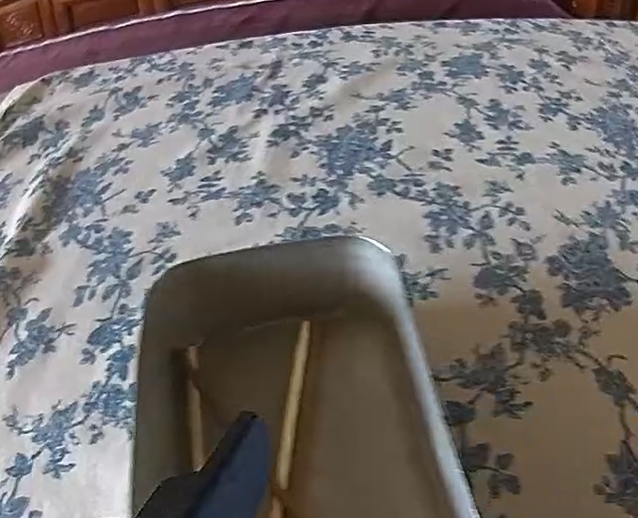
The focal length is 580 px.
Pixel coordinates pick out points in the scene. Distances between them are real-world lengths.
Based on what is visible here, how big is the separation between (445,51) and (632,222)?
1.047ft

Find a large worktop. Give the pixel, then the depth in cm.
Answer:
(374, 153), 44.0 cm

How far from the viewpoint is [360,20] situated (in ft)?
3.233

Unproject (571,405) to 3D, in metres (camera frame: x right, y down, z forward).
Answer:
(0.120, 0.072, 0.253)

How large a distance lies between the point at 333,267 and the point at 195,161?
0.716 ft

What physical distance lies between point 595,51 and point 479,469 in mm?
522

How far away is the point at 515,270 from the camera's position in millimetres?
326

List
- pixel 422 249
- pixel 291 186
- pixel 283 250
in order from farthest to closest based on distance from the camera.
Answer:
pixel 291 186 > pixel 422 249 > pixel 283 250

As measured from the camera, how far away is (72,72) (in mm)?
662

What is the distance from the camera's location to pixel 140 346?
247 millimetres

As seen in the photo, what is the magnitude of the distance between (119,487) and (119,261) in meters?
0.167

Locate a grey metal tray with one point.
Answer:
[430, 406]

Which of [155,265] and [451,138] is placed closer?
[155,265]

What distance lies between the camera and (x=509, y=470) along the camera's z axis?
235mm

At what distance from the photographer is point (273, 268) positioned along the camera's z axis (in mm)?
292

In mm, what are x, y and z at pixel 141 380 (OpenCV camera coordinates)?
(-78, 51, 236)

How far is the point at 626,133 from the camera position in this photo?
0.432 metres

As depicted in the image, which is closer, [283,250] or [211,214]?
[283,250]

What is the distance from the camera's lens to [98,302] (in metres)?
0.353
